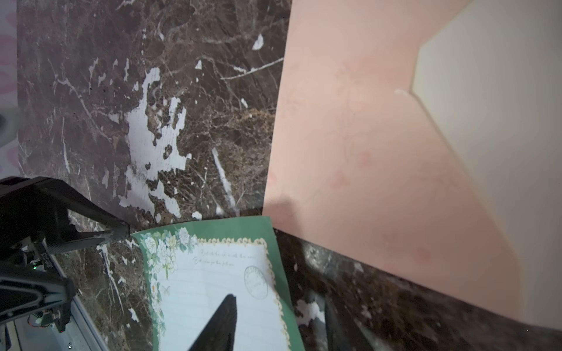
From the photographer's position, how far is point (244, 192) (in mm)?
128

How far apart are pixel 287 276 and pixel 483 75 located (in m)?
0.121

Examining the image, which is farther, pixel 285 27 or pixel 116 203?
pixel 116 203

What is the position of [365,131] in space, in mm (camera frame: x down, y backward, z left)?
(-19, -90, -39)

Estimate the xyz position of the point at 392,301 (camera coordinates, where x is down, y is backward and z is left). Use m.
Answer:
(0.054, -0.090, -0.052)

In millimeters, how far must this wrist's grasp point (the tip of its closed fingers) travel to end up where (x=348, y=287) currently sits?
36

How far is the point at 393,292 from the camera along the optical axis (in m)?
0.089

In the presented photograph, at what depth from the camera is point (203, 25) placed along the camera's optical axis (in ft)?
0.451

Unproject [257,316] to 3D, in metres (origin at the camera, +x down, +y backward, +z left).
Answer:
(0.084, -0.125, 0.014)

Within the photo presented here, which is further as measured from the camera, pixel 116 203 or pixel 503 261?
pixel 116 203

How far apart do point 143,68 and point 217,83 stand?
9.6 cm

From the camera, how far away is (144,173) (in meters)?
0.186

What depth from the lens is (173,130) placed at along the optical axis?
6.34 inches

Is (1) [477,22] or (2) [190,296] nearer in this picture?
(1) [477,22]

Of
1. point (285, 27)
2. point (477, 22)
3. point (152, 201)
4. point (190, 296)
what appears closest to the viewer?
point (477, 22)

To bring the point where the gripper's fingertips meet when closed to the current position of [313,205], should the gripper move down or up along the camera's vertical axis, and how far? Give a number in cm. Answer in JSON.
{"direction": "up", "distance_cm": 3.6}

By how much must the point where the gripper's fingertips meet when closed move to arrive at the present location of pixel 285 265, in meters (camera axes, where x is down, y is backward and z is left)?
(-0.001, -0.022, -0.004)

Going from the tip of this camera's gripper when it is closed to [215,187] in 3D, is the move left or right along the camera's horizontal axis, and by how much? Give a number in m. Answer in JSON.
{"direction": "left", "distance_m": 0.045}

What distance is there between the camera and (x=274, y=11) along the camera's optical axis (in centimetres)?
11.0

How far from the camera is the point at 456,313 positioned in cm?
7.9

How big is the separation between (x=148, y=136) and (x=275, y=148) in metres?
0.135

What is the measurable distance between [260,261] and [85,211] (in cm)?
17.1

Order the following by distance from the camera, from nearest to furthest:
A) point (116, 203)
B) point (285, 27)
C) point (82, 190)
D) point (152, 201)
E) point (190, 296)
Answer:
point (285, 27)
point (190, 296)
point (152, 201)
point (116, 203)
point (82, 190)

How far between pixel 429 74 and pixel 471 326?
9.4 cm

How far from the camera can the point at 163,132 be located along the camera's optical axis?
0.168 metres

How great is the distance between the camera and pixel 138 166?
0.625ft
